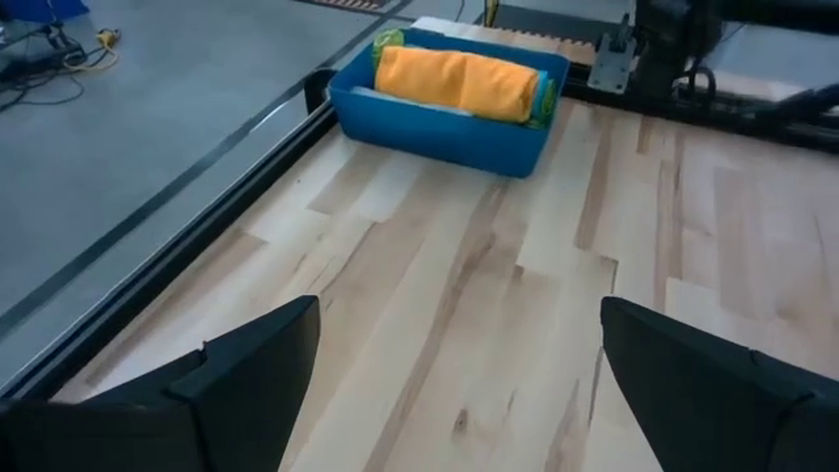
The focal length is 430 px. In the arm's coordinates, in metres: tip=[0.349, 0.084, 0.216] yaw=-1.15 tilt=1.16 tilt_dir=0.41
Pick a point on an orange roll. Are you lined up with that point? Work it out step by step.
Orange roll: at (458, 79)
Where the gripper would land if lowered vertically: below the image
Error right in the image ≈ 0.032 m
Error up in the image ≈ 0.421 m
Image right, in the arm's axes = (cos(yaw), sin(yaw)) = (cos(-1.15), sin(-1.15)) = (0.408, -0.913)
Image up, in the arm's axes = (-sin(yaw), cos(yaw)) = (0.913, 0.408)
Move = error right × image right + error up × image up = 0.032 × (0.408, -0.913) + 0.421 × (0.913, 0.408) = (0.397, 0.143) m
Goal = tip + move = (0.349, 0.084) + (0.397, 0.143) = (0.746, 0.227) m
Length of the move = √(0.397² + 0.143²) = 0.422 m
Lined up (within 0.02 m)? 0.422 ≥ 0.02, so no
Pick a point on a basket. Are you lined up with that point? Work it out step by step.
Basket: at (439, 131)
Where the gripper would land if lowered vertically: below the image
Error right in the image ≈ 0.010 m
Error up in the image ≈ 0.348 m
Image right, in the arm's axes = (cos(yaw), sin(yaw)) = (cos(-1.15), sin(-1.15)) = (0.408, -0.913)
Image up, in the arm's axes = (-sin(yaw), cos(yaw)) = (0.913, 0.408)
Move = error right × image right + error up × image up = 0.010 × (0.408, -0.913) + 0.348 × (0.913, 0.408) = (0.322, 0.133) m
Goal = tip + move = (0.349, 0.084) + (0.322, 0.133) = (0.671, 0.217) m
Length of the move = √(0.322² + 0.133²) = 0.348 m
Lined up (within 0.02 m)? 0.348 ≥ 0.02, so no
